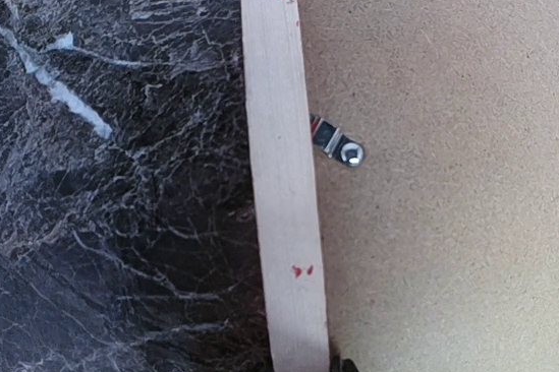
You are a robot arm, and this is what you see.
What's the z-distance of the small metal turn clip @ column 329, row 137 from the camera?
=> 10.0 cm
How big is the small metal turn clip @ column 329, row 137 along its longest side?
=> 1.8 cm
